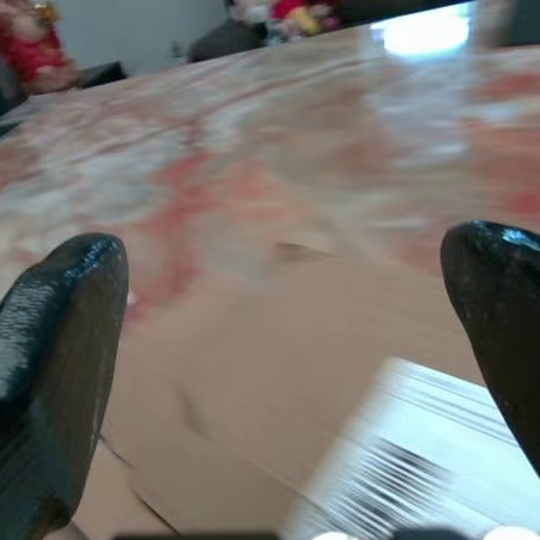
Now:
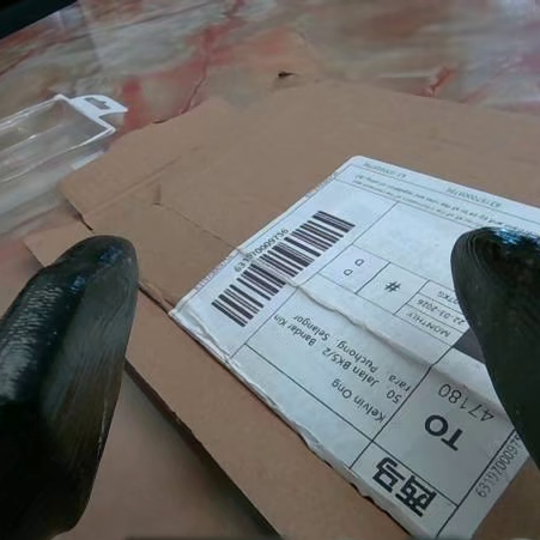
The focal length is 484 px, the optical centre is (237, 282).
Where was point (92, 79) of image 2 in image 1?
[64, 232]
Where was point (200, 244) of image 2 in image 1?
[268, 499]
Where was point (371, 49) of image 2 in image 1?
[351, 191]
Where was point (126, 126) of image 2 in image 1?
hidden
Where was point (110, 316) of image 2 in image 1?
on the gripper
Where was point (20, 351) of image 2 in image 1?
on the gripper
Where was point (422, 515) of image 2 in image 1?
out of view
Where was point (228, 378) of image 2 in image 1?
out of view
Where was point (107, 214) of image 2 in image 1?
[143, 452]
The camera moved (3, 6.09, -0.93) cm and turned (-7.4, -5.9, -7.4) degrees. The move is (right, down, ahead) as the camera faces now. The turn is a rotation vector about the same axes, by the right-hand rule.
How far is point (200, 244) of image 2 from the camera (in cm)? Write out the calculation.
In image 1: (268, 499)
Lens distortion: small
With the camera's turn undone = (268, 499) rotated by (7.4, 5.9, 7.4) degrees = (292, 434)
Shift in y = 434 − 244 = 190 px
Pixels from centre = 434 − 282 = 152 px
Depth = (focal length × move down − pixels from centre × move ahead) ÷ shift = (484 × 6.09 − 152 × (-0.93)) ÷ 190 = (2947.56 − (-141.36)) ÷ 190 = 3088.92 ÷ 190 = 16.3 cm
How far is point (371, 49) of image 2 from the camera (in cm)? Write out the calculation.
In image 1: (351, 191)
Lens distortion: small
With the camera's turn undone = (351, 191) rotated by (7.4, 5.9, 7.4) degrees = (426, 140)
Shift in y = 140 − 49 = 91 px
Pixels from centre = 140 − 282 = -142 px
Depth = (focal length × move down − pixels from centre × move ahead) ÷ shift = (484 × 6.09 − (-142) × (-0.93)) ÷ 91 = (2947.56 − 132.06) ÷ 91 = 2815.5 ÷ 91 = 30.9 cm
